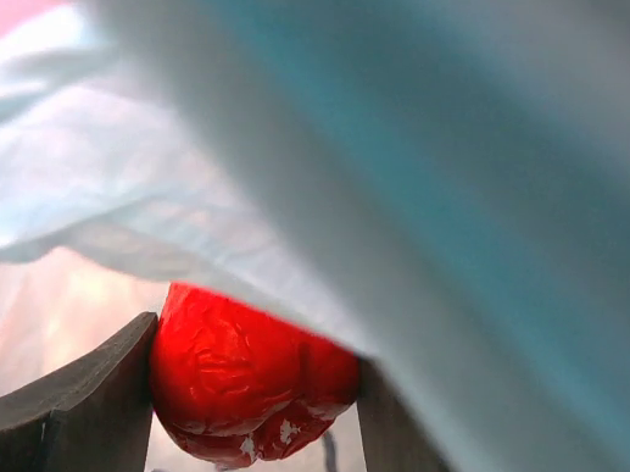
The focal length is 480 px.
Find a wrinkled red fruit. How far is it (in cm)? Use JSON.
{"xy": [239, 387], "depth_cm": 12.0}
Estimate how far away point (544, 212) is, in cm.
14.2
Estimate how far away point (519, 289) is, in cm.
14.2
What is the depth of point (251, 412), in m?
0.121
